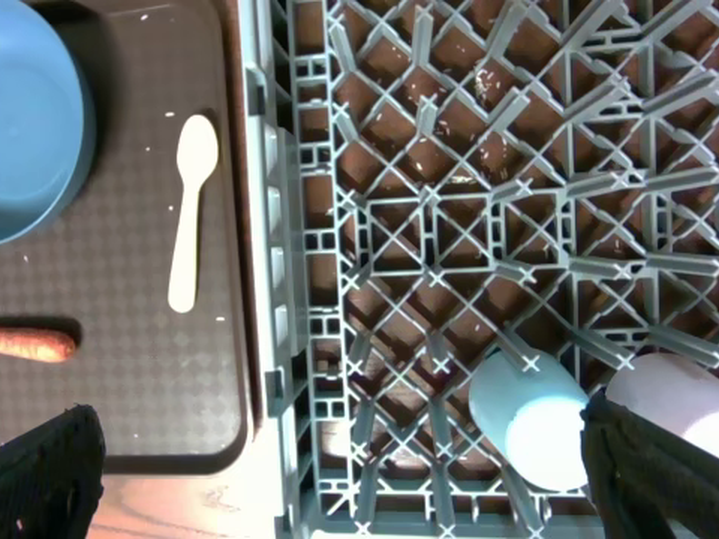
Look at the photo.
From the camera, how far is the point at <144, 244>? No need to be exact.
It's 16 in away.
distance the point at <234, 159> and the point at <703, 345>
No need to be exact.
About 14 in, straight-line.
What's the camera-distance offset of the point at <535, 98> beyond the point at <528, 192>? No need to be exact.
I'd say 3 in.
